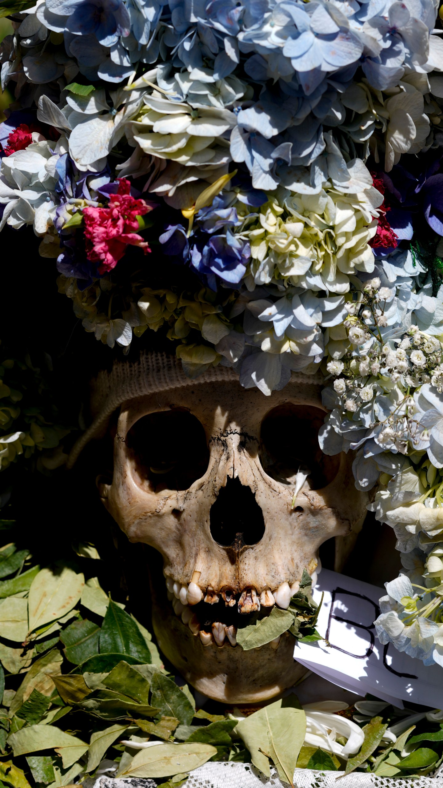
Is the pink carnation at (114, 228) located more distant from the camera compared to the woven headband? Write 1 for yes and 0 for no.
0

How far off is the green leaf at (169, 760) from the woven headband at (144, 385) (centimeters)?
18.1 centimeters

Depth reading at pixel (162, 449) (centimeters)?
55.0 centimeters

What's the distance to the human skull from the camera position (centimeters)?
51.0 centimeters

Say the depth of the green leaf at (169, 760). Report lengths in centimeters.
49.0 centimeters

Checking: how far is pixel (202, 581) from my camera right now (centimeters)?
49.8 centimeters

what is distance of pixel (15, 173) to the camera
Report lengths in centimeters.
46.0 centimeters

